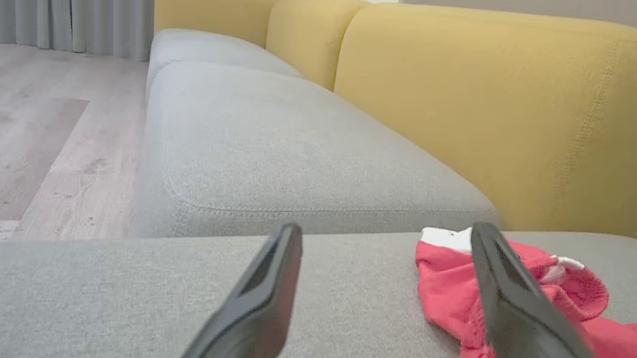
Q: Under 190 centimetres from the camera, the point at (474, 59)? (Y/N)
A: Y.
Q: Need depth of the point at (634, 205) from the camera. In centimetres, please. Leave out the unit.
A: 71.6
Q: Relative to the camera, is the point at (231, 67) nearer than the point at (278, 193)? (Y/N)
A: N.
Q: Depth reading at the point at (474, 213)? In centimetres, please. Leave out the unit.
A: 66.9
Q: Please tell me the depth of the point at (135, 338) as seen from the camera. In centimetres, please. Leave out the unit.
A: 25.3
